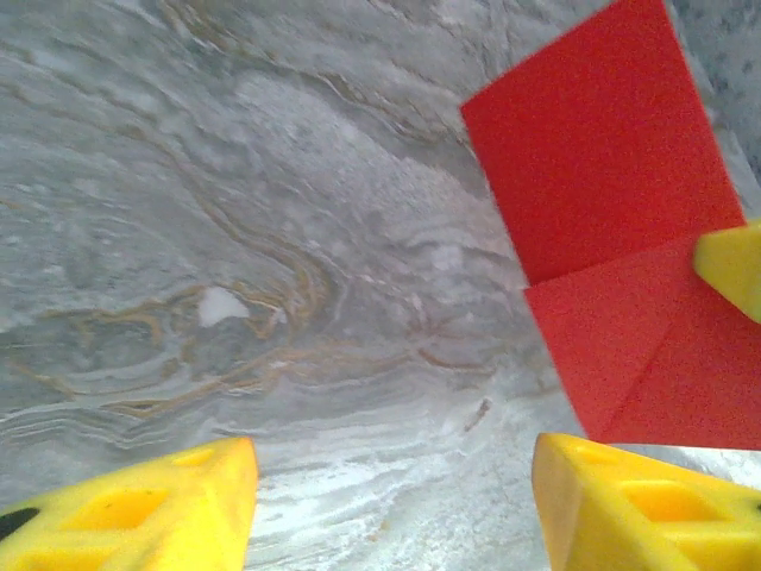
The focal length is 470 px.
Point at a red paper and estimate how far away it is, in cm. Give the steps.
Pixel: (596, 148)
Edges: (558, 41), (702, 445)
Size in the image = sqrt((702 - 558)^2 + (445 - 41)^2) = 429 px
Physical size ≈ 19.1 cm
Distance = focal length * physical size / size in the image = 470 * 19.1 / 429 = 20.9 cm
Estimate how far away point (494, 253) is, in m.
0.299
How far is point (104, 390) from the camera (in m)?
0.183
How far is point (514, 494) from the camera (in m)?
0.257
